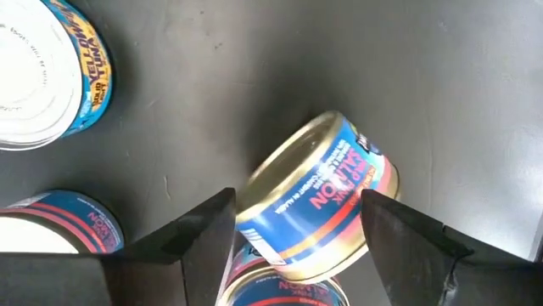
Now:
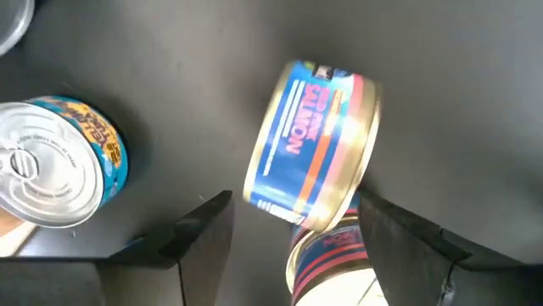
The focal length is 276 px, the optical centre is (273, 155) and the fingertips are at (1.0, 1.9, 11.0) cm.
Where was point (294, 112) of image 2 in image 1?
[332, 170]
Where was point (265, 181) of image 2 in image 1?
[272, 218]
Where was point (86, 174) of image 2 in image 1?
[55, 102]
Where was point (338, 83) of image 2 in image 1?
[373, 159]
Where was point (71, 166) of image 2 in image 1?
[41, 84]
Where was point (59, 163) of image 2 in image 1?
[25, 73]
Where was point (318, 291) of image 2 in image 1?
out of view
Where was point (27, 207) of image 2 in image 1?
out of view
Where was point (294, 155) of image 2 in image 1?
[314, 209]
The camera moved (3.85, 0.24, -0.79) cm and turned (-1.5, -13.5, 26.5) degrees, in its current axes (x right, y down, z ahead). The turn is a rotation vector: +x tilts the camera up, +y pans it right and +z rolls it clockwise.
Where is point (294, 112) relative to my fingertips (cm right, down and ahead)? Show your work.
In image 1: (332, 170)
Lens distortion: small
With the camera's turn undone = (332, 170) rotated by (1.5, 13.5, -26.5) degrees = (401, 118)
Shift in x = 401 − 294 = 107 px
Pixels from centre = 401 − 273 = 128 px
Depth = (focal length × move right − pixels from centre × move ahead) ÷ shift = (276 × 3.85 − 128 × (-0.79)) ÷ 107 = (1062.6 − (-101.12)) ÷ 107 = 1163.72 ÷ 107 = 10.9 cm
Right of the camera = (x − centre x) × depth ÷ focal length = (294 − 273) × 10.9 ÷ 276 = 0.8 cm
Down from the camera = (y − centre y) × depth ÷ focal length = (112 − 155) × 10.9 ÷ 276 = -1.7 cm
From the fingertips = (right, down, depth) − fingertips = (0.8, -1.7, 10.9) − (1.0, 1.9, 11.0) = (-0.2, -3.6, -0.1) cm
If I closed now, would that point be between the fingertips? no
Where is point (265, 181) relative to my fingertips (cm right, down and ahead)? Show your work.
In image 1: (272, 218)
Lens distortion: small
With the camera's turn undone = (272, 218) rotated by (1.5, 13.5, -26.5) degrees = (364, 191)
Shift in x = 364 − 265 = 99 px
Pixels from centre = 364 − 273 = 91 px
Depth = (focal length × move right − pixels from centre × move ahead) ÷ shift = (276 × 3.85 − 91 × (-0.79)) ÷ 99 = (1062.6 − (-71.89)) ÷ 99 = 1134.49 ÷ 99 = 11.5 cm
Right of the camera = (x − centre x) × depth ÷ focal length = (265 − 273) × 11.5 ÷ 276 = -0.3 cm
Down from the camera = (y − centre y) × depth ÷ focal length = (181 − 155) × 11.5 ÷ 276 = 1.1 cm
From the fingertips = (right, down, depth) − fingertips = (-0.3, 1.1, 11.5) − (1.0, 1.9, 11.0) = (-1.3, -0.8, 0.5) cm
If I closed now, would that point be between the fingertips? maybe
